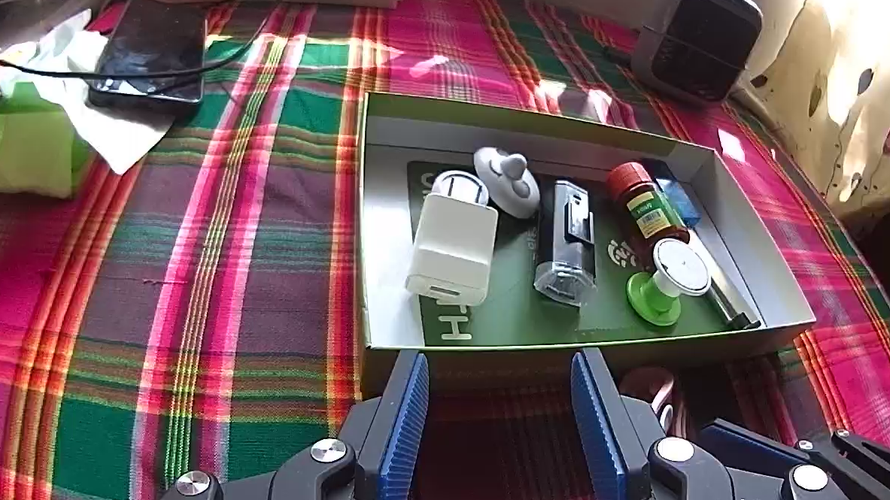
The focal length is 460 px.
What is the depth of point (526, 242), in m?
0.24
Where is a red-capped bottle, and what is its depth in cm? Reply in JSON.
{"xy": [643, 204], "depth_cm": 24.5}
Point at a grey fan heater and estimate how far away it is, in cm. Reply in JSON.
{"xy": [697, 34], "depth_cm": 39.0}
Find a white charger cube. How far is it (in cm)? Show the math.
Pixel: (452, 249)
Opposite edges: (416, 230), (493, 245)
Apparent span = √((493 − 416)² + (245 − 230)²) = 78 px
Real span ≈ 3.3 cm
Depth = focal length × real span ÷ apparent span = 460 × 3.3 ÷ 78 = 19.5 cm
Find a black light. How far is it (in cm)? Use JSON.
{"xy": [568, 243], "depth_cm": 21.5}
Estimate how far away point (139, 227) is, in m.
0.17
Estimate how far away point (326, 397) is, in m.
0.16
